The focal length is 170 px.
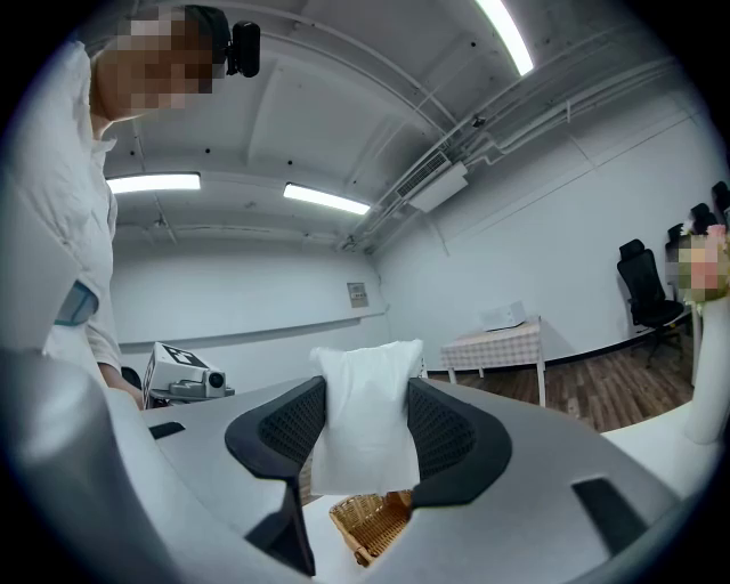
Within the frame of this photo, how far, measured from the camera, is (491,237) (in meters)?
2.138

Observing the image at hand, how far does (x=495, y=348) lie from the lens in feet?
4.201

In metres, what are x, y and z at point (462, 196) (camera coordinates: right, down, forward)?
(1.629, -1.619, 2.399)

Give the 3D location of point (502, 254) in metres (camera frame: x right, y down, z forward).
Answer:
(1.967, -0.562, 2.032)

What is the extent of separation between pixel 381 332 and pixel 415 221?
248.9 cm

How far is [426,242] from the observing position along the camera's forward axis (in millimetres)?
3047

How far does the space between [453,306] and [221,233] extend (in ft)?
13.422

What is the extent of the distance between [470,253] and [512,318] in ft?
4.345

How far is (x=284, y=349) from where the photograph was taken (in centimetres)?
263.6

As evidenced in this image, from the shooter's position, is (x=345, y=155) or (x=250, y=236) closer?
(x=345, y=155)

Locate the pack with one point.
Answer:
(362, 398)

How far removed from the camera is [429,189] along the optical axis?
2185 mm

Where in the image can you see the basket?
(372, 522)

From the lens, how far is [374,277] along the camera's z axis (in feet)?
13.654

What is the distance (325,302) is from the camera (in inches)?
128.26

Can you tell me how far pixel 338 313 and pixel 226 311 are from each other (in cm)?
196.3

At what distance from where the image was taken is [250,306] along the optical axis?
8.104ft

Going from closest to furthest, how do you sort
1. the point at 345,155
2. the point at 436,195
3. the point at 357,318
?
the point at 345,155
the point at 436,195
the point at 357,318

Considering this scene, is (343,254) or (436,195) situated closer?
(436,195)
